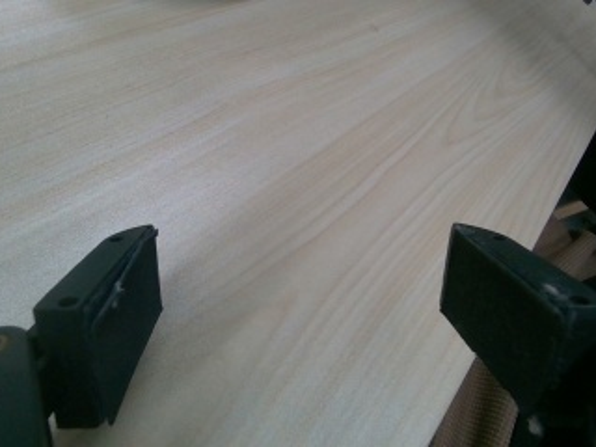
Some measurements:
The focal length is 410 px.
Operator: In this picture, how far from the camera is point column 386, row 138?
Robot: 207 millimeters.
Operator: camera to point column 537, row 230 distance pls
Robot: 235 millimeters.
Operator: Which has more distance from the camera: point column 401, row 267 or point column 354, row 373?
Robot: Point column 401, row 267.
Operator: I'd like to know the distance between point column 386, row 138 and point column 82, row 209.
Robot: 145 millimeters.
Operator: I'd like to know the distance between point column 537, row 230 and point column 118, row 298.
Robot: 232 millimeters.
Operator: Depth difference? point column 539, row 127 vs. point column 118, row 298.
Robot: 216 millimeters.
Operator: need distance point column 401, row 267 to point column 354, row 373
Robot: 52 millimeters.
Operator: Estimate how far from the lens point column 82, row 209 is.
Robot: 122 millimeters.
